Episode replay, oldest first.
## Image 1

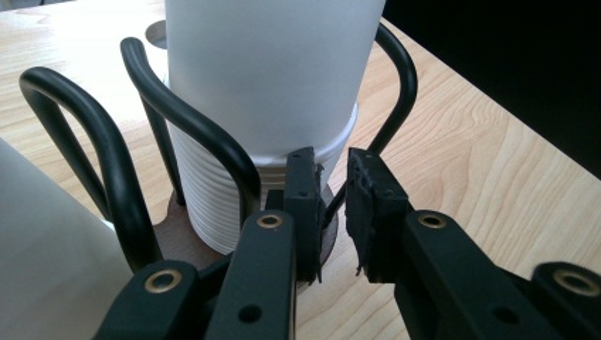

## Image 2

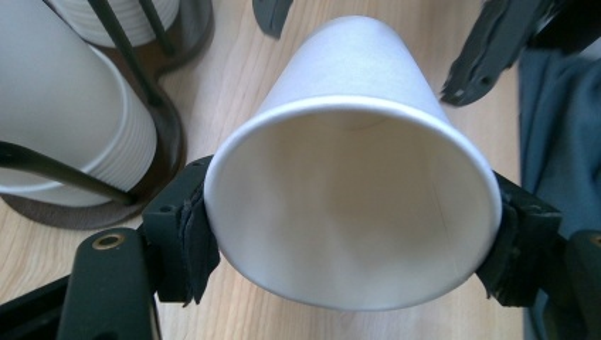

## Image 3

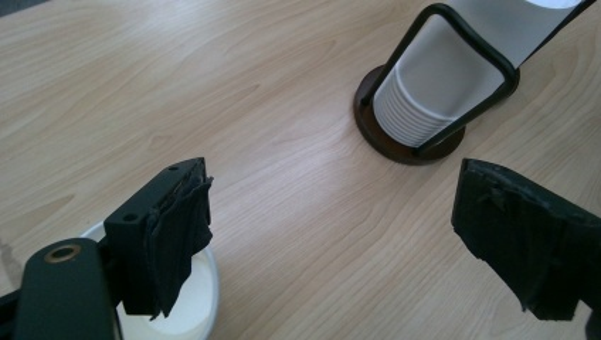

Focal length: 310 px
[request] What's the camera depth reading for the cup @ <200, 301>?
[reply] 218mm
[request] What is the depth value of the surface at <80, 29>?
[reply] 291mm
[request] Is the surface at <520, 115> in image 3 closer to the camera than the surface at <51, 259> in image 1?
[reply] no
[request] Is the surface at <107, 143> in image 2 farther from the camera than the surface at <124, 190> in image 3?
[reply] no
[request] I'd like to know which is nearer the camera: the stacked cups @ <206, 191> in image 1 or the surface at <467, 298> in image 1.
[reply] the surface at <467, 298> in image 1
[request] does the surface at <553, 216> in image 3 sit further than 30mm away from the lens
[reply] yes
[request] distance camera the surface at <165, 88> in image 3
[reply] 279mm
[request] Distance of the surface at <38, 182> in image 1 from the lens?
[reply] 67mm
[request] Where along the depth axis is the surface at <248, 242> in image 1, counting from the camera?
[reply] 62mm
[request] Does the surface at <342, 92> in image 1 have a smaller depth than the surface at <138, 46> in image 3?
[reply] yes
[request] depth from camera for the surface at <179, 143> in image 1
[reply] 105mm
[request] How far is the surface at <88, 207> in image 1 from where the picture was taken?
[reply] 189mm
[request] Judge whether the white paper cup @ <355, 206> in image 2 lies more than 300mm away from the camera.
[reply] no
